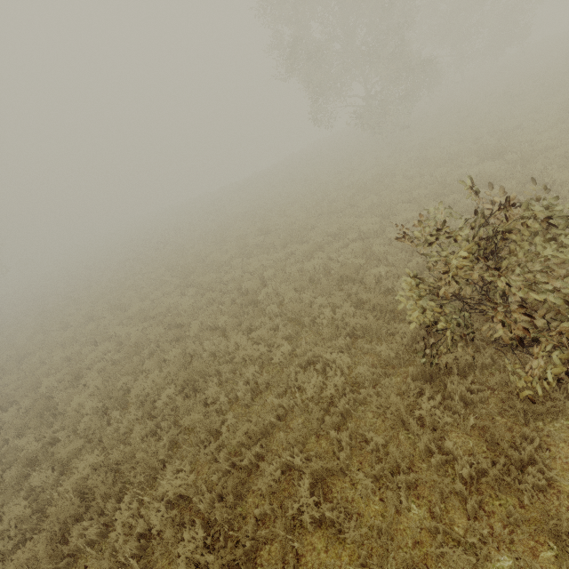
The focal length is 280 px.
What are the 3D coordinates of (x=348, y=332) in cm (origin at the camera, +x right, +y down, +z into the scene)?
(151, 115, 674)

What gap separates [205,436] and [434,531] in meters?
4.13

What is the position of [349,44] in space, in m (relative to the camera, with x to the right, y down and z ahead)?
(4.54, -16.66, 19.78)

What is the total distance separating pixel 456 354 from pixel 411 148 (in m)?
17.1

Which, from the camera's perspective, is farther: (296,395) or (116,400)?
(116,400)

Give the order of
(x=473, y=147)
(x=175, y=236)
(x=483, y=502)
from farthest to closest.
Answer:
1. (x=175, y=236)
2. (x=473, y=147)
3. (x=483, y=502)

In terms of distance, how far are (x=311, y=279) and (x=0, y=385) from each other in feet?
48.9

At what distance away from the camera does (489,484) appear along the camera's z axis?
370 centimetres

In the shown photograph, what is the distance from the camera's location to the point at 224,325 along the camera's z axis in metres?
9.16

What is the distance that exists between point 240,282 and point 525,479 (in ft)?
29.8

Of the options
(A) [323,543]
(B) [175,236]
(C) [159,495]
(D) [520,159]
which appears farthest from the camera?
(B) [175,236]

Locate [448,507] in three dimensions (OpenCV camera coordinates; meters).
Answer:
(2.12, 2.88, 3.68)

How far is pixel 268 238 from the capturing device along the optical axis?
45.8 ft

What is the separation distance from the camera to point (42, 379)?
10.7m

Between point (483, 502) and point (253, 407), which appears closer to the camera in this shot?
point (483, 502)

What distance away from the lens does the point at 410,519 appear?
147 inches

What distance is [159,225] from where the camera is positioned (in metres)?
34.4

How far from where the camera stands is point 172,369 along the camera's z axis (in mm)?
7918

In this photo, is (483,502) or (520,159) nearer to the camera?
(483,502)

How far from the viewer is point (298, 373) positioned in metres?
5.89

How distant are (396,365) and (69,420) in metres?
9.09

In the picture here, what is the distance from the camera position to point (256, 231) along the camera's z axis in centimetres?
1541

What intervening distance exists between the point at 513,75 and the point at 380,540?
3272 cm
